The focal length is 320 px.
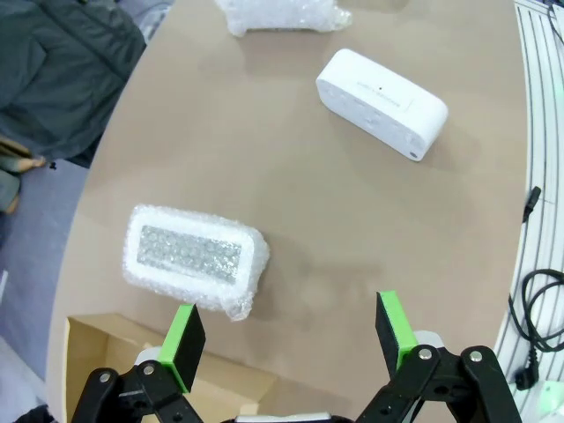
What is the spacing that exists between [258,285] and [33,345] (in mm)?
2101

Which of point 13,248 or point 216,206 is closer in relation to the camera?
point 216,206

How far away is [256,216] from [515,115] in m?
0.353

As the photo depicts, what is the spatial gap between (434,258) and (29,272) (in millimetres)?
2236

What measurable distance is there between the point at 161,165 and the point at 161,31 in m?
0.267

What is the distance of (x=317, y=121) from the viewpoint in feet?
1.215

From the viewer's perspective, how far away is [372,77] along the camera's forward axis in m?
0.291

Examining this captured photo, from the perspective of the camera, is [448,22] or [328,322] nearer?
[328,322]

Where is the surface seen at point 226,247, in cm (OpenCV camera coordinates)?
(-5.7, 3.0, 30.5)

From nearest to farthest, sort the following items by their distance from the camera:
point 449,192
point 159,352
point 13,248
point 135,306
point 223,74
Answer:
point 159,352
point 449,192
point 135,306
point 223,74
point 13,248

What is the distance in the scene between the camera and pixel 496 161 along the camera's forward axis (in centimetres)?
31.5

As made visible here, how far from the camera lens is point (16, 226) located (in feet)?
5.571

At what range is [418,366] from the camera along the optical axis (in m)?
0.087

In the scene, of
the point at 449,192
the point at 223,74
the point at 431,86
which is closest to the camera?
the point at 449,192

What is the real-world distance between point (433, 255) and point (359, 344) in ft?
0.401

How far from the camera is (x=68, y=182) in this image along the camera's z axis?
1.612 m

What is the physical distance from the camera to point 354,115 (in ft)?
1.096

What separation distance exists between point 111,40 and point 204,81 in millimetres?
282

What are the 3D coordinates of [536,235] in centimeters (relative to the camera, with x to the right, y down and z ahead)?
(40.2, 3.1, 40.1)

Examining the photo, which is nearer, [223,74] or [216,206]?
[216,206]

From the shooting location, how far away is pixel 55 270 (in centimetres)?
152.2

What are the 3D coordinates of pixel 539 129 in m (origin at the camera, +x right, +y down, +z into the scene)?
(0.454, -0.156, 0.428)

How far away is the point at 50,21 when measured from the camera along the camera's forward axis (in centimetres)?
36.3
